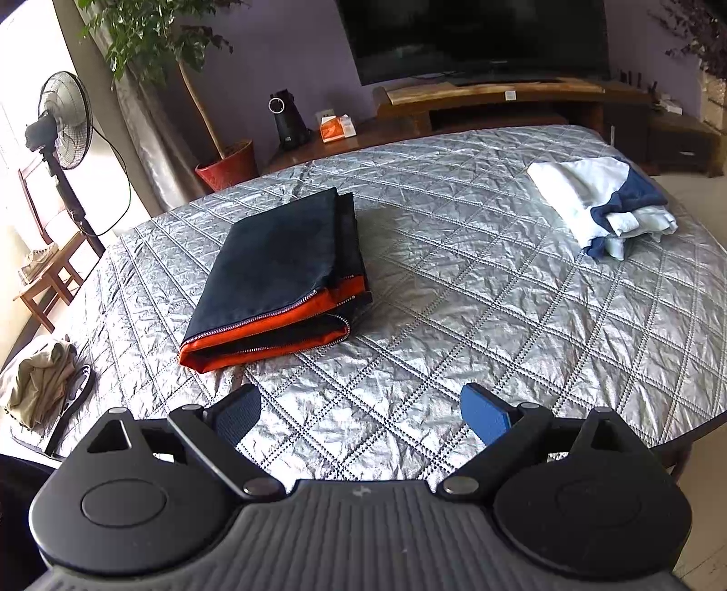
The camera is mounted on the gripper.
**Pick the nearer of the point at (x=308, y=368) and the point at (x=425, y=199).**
The point at (x=308, y=368).

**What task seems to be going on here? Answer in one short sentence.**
The robot seems to be folding or handling cloth items on a table-like surface.

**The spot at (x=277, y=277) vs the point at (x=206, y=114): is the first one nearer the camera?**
Yep.

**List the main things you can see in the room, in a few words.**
Folded cloths, quilted silver cover, fan, potted plant, TV, wooden chair, curtain, scissors-like tool

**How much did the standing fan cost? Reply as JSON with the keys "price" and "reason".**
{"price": null, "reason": "The photo doesn't show what the fan cost, so I can't tell."}

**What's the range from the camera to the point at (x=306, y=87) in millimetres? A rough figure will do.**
~1233 mm.

